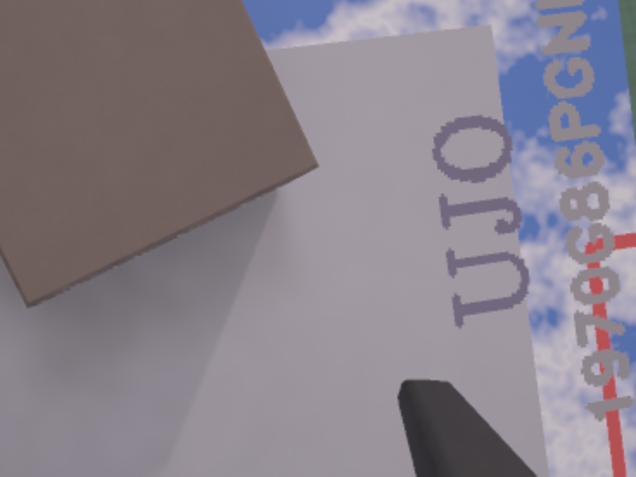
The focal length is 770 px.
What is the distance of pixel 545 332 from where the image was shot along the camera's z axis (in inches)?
7.48

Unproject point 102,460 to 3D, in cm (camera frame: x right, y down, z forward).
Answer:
(-4.6, 4.8, 15.9)

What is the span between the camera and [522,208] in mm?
190

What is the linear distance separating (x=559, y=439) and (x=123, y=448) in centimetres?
10.2

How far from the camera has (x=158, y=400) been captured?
16.3 centimetres

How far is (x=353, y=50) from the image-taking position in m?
0.18

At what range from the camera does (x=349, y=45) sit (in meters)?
0.18

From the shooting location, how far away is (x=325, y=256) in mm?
176

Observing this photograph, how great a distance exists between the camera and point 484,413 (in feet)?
0.60

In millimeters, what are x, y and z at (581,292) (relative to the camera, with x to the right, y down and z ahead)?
(60, 13, 193)

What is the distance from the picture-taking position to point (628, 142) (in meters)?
0.20

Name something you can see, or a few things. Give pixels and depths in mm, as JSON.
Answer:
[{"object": "box", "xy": [76, 66], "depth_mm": 134}]
